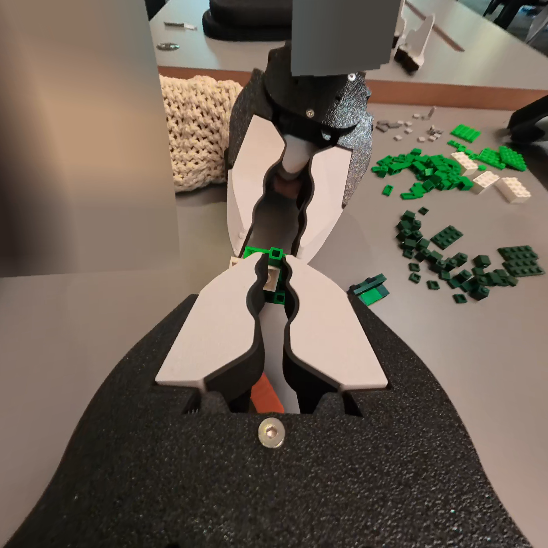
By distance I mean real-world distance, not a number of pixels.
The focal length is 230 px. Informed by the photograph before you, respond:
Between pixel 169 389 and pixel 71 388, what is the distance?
0.145 meters

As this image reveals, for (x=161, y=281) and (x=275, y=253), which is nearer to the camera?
(x=275, y=253)

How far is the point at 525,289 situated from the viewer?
20.6cm

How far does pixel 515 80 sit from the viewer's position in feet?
1.226

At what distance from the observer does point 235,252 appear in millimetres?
150

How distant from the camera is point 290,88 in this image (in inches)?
5.92

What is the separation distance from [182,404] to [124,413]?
1.3 cm

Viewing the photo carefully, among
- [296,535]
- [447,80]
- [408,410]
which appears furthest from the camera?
[447,80]

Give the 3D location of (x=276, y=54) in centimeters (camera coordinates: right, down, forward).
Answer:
(0.2, -14.3, 15.0)

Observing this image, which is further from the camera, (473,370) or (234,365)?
(473,370)

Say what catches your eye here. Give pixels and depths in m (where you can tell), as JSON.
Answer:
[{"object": "knit sleeve", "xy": [195, 127], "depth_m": 0.211}, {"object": "assembly", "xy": [252, 252]}]

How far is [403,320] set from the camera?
186mm

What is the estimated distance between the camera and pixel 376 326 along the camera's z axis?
0.081 metres

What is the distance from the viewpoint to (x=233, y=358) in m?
0.069

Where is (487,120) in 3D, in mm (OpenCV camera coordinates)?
(335, -242, 362)

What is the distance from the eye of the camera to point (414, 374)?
6.6 centimetres

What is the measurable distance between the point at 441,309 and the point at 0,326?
13.45 inches

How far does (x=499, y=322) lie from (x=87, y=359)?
31.8cm
